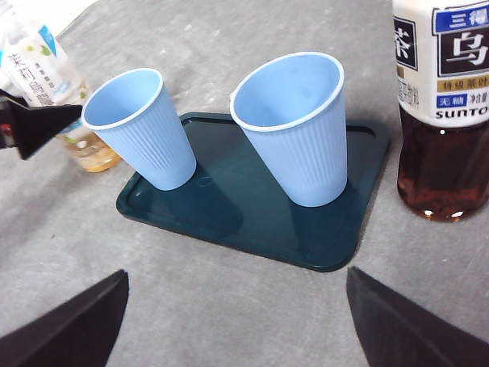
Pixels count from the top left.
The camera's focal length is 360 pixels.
> If this photo were rotated 90 degrees counterclockwise, would the bottle at (441, 35) end up nearer the bottom or top?
Options: bottom | top
top
> After the wrist spins the camera half a turn around its viewing axis, where would the blue cup at (289, 104) be relative to the bottle at (441, 35): left or right?
Options: right | left
right
> If the lens is focused on the bottle at (441, 35), should I tell the photographer to turn the focus nearer or farther to sharpen the blue cup at (289, 104)?
Options: farther | nearer
farther
